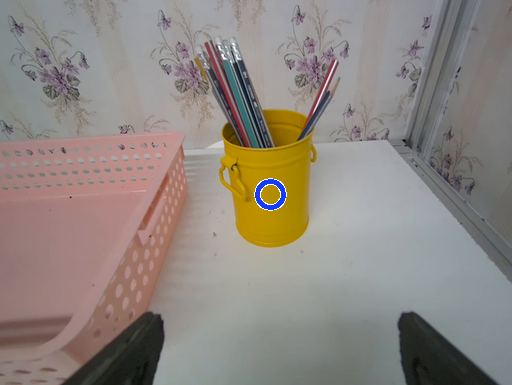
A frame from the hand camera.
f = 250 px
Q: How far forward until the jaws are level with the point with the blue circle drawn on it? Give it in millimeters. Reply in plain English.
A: 150 mm in the pointing direction.
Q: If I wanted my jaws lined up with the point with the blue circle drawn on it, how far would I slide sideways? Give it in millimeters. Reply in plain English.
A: About 5 mm left.
